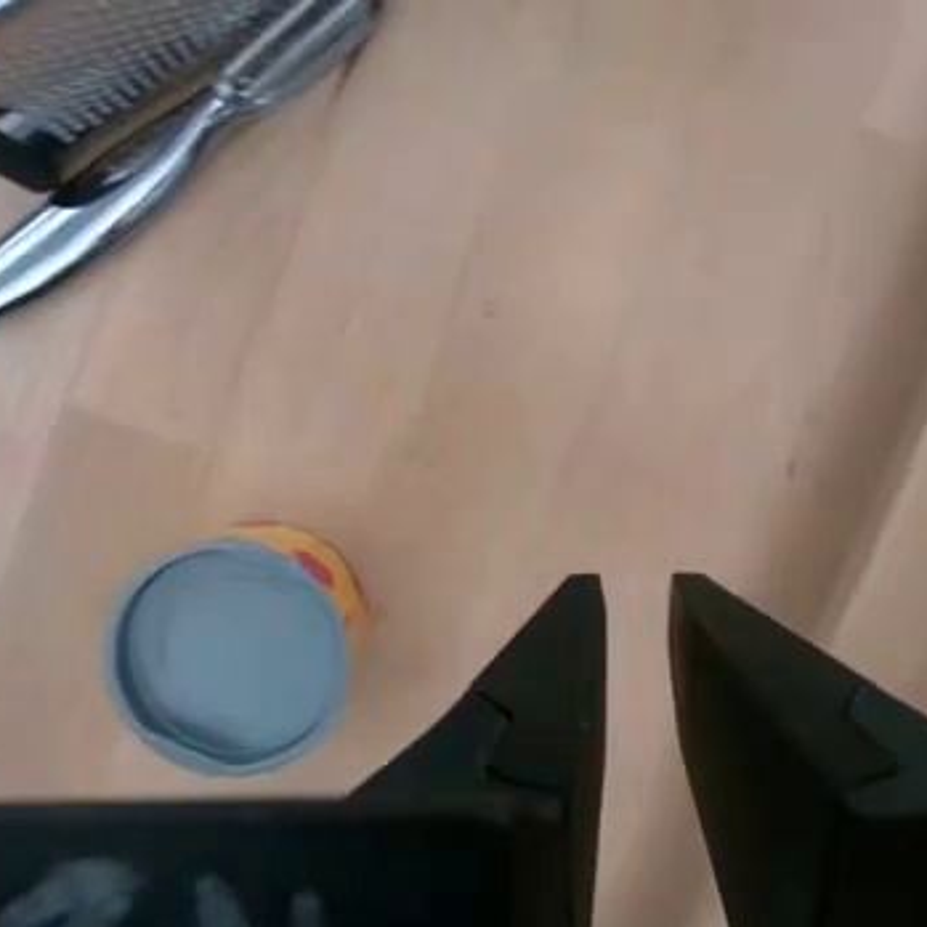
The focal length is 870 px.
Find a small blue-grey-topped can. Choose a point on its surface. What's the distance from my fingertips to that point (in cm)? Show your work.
Where the fingertips would meet: pixel (640, 625), depth ≈ 10.9 cm
Small blue-grey-topped can: pixel (229, 652), depth ≈ 23.4 cm
Forward = object depth − fingertip depth = 23.4 − 10.9 = 12.5 cm
Right of the fingertips ≈ -9.9 cm
Down from the fingertips ≈ 2.9 cm
Distance = √(forward² + right² + down²) = √(12.5² + (-9.9)² + 2.9²) = 16.2 cm
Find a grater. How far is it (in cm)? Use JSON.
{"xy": [22, 81], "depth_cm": 19.6}
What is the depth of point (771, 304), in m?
0.258
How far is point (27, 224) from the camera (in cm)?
24.0
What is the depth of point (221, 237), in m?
0.248
